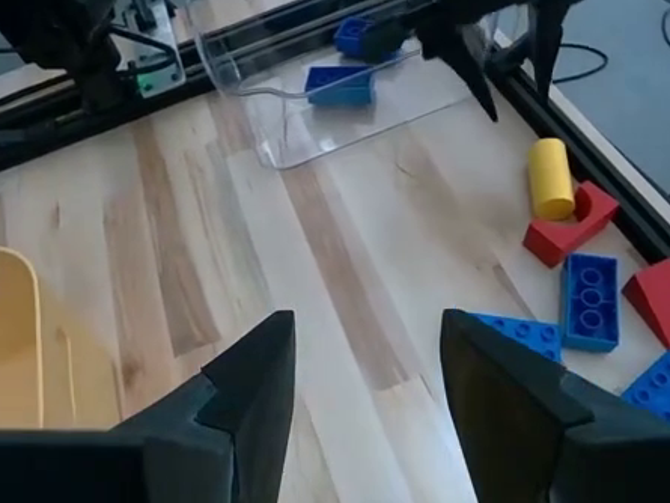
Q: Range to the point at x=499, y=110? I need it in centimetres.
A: around 45.6 centimetres
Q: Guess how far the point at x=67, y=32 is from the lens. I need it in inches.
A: around 16.9 inches
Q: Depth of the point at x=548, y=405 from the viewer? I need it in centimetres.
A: around 6.7 centimetres
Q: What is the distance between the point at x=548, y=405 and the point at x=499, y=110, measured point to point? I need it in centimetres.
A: around 43.6 centimetres
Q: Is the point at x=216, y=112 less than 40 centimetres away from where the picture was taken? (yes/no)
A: no
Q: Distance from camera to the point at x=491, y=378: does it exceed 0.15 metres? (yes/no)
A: no
